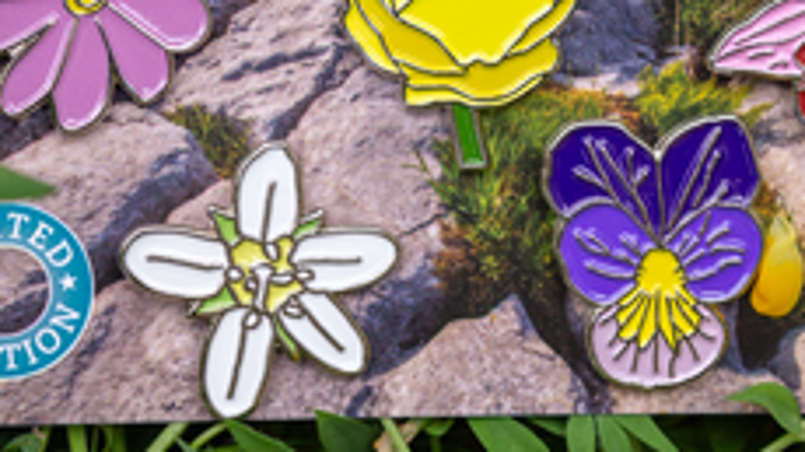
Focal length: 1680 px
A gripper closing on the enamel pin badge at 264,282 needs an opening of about 33 mm.
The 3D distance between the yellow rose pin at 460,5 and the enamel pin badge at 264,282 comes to 42 mm.
